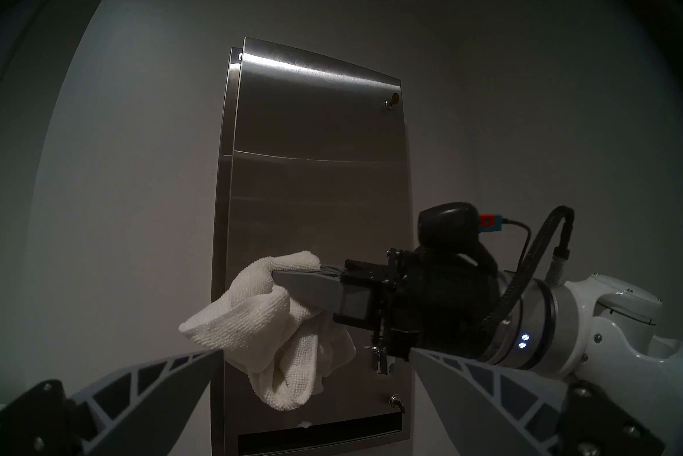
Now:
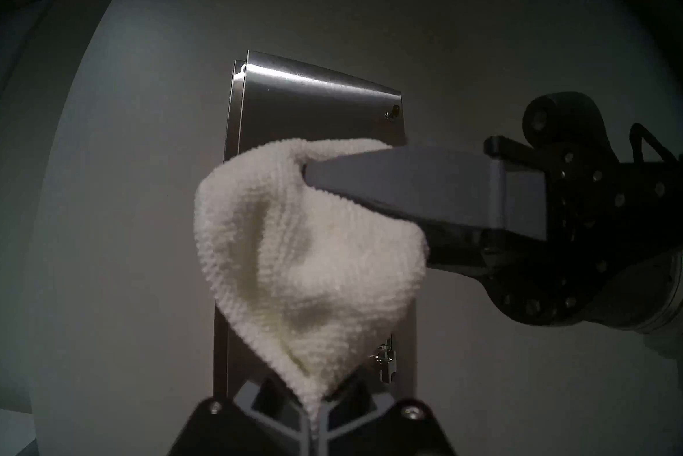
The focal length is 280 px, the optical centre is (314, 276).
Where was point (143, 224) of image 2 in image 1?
[139, 217]
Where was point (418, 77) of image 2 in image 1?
[417, 66]
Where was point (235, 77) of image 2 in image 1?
[231, 66]
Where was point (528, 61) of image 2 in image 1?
[528, 51]
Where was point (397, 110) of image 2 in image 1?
[396, 98]
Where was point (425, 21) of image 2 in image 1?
[424, 11]
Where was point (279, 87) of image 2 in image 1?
[276, 76]
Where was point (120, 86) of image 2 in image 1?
[115, 78]
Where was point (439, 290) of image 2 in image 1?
hidden
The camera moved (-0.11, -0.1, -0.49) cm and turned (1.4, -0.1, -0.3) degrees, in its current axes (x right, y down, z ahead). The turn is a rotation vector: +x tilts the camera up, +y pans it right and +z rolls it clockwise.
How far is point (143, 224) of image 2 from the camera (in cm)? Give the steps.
Same point in image 1: (139, 217)
Lens distortion: too large to triangulate
Estimated depth ~ 39.3 cm
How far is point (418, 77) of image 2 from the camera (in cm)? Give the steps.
Same point in image 1: (417, 66)
Lens distortion: too large to triangulate
Estimated depth ~ 61.5 cm
